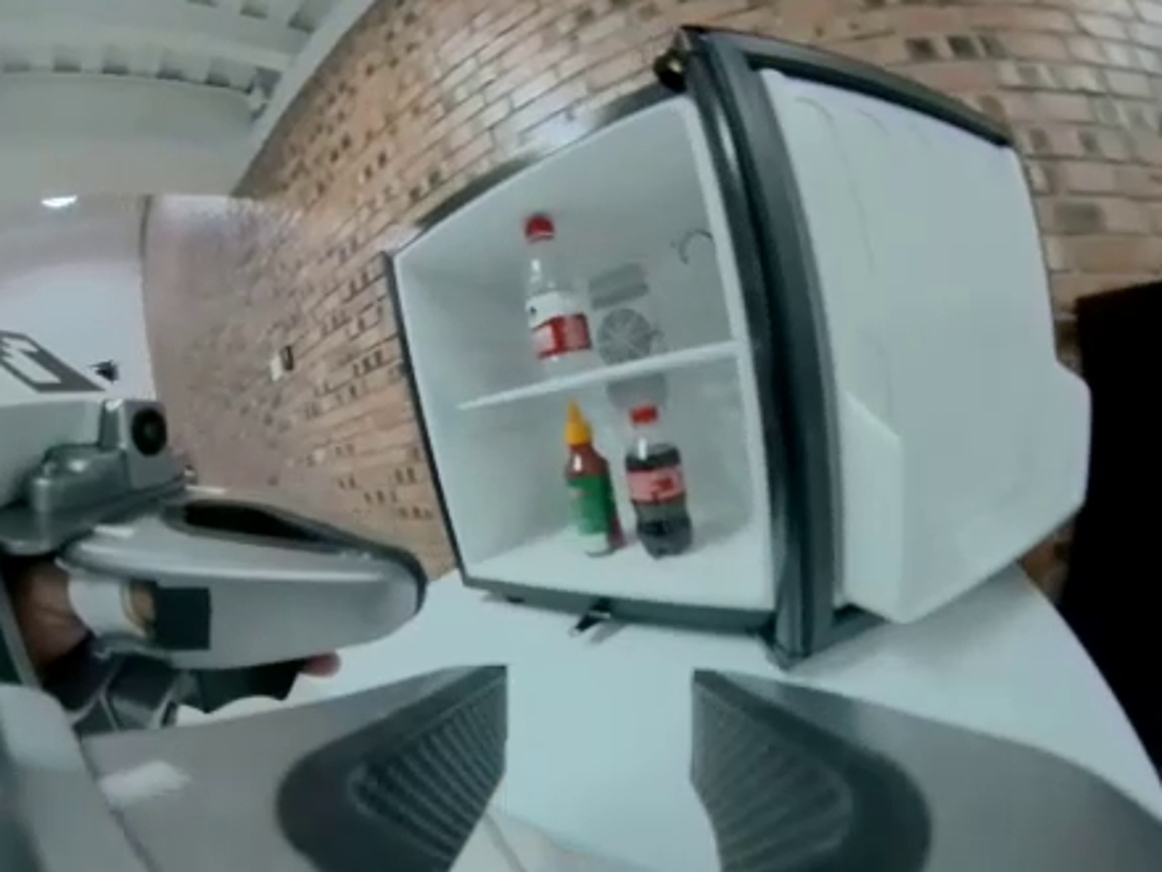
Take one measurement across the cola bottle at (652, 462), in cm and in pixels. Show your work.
Real size ≈ 15.7 cm
Opposite edges: (642, 405), (669, 553)
Apparent size = sqrt((669 - 642)^2 + (553 - 405)^2) = 150 px
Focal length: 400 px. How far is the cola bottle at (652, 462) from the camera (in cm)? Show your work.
Distance = focal length * real size / apparent size = 400 * 15.7 / 150 = 41.9 cm
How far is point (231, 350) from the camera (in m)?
1.799
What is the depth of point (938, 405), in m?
0.245
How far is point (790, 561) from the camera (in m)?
0.255
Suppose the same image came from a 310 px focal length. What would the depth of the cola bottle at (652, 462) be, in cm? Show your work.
Distance = focal length * real size / apparent size = 310 * 15.7 / 150 = 32.4 cm
